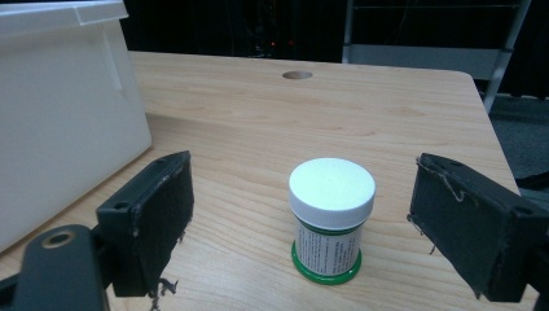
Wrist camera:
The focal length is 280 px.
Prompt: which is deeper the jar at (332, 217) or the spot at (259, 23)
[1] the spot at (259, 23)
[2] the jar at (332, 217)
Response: 1

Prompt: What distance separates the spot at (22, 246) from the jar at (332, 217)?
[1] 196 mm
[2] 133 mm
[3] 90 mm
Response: 1

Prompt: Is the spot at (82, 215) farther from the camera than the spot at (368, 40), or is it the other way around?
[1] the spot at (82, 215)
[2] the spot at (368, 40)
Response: 2

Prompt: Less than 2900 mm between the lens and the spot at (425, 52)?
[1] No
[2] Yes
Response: 2

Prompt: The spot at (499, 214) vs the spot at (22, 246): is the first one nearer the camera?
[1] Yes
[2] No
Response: 1

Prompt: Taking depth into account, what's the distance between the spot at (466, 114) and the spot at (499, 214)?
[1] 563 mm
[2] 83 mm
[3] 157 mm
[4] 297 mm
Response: 4

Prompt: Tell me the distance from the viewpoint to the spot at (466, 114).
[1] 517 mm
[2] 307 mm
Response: 2

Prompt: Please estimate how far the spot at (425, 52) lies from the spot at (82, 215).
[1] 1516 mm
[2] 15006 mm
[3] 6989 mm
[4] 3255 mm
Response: 1

